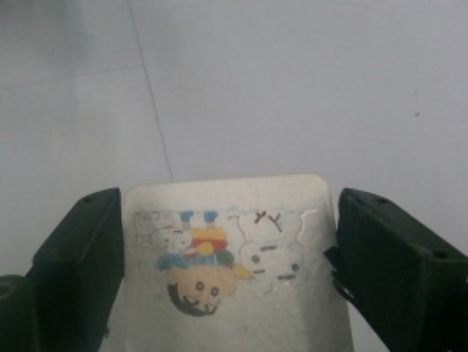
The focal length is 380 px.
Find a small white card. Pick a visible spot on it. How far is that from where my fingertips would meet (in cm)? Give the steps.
Where the fingertips would meet: at (226, 217), depth ≈ 11.2 cm
Small white card: at (240, 338), depth ≈ 8.3 cm
Forward = object depth - fingertip depth = 8.3 - 11.2 = -2.9 cm
Right of the fingertips ≈ 0.1 cm
Down from the fingertips ≈ 2.5 cm
Straight-line distance = √(forward² + right² + down²) = √((-2.9)² + 0.1² + 2.5²) = 3.8 cm
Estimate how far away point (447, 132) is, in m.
0.192
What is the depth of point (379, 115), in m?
0.197
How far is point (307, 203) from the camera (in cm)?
9.1
